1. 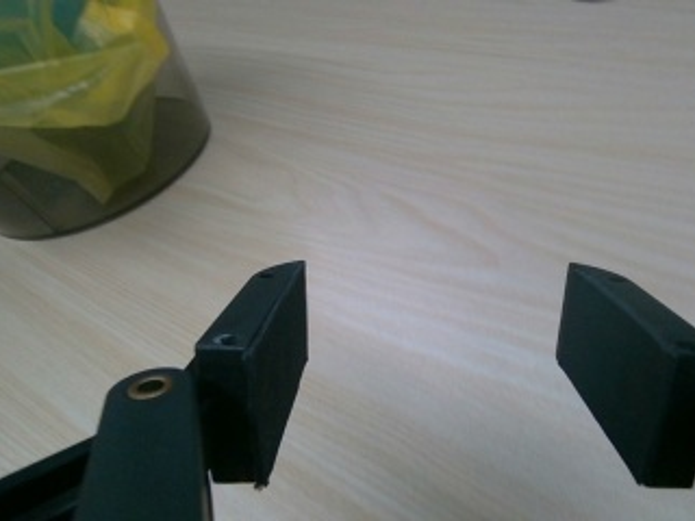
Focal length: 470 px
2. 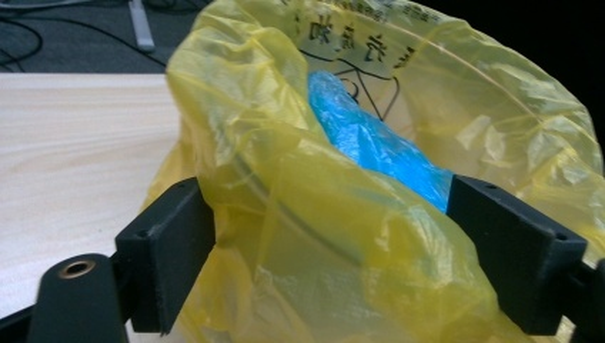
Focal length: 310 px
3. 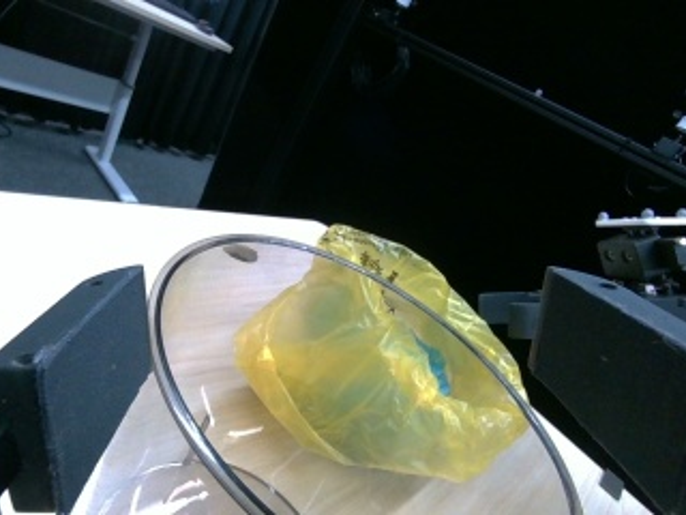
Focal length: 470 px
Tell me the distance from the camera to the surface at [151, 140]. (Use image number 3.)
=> 99.2 inches
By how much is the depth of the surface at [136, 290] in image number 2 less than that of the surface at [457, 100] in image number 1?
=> 8.1 inches
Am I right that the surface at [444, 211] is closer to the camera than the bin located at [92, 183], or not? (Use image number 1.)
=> yes
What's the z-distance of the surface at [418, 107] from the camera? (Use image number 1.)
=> 10.8 inches
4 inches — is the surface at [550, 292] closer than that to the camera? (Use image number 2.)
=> yes
